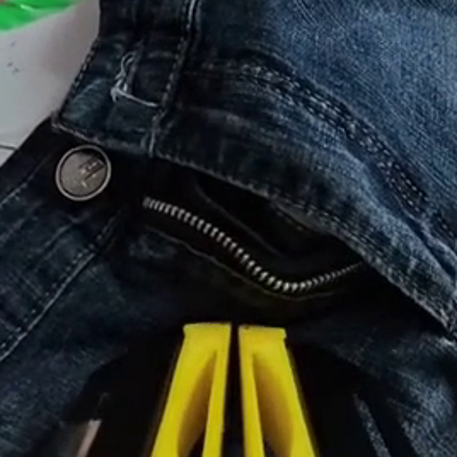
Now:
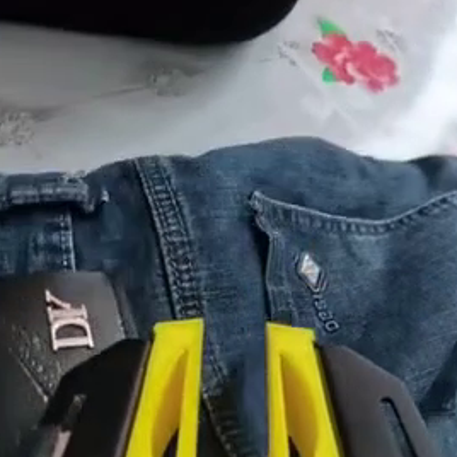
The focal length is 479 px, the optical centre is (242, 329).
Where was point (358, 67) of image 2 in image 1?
out of view
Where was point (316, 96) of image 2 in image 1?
out of view
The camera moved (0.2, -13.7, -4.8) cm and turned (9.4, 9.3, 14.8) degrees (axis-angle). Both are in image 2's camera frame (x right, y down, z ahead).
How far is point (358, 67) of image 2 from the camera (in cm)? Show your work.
Same point in image 1: out of view, so can't triangulate
Depth ≈ 42.8 cm
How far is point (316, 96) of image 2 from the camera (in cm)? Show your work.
Same point in image 1: out of view, so can't triangulate
Depth ≈ 39.9 cm
